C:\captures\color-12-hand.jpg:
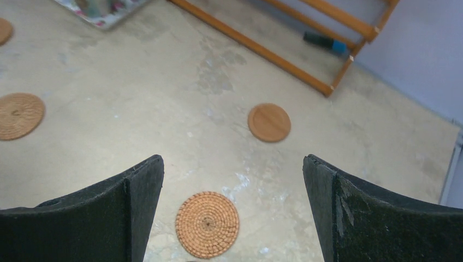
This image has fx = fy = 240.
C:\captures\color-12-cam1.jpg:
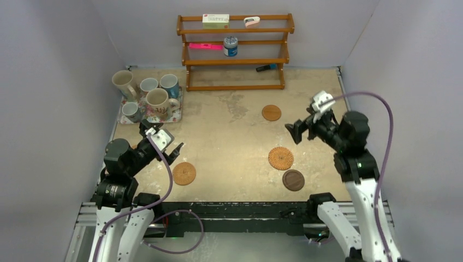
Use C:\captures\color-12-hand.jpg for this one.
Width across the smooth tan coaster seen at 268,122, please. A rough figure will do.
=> I'd put it at 4 inches.
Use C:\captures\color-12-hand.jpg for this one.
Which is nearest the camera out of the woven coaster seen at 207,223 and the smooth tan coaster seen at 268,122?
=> The woven coaster is closest.
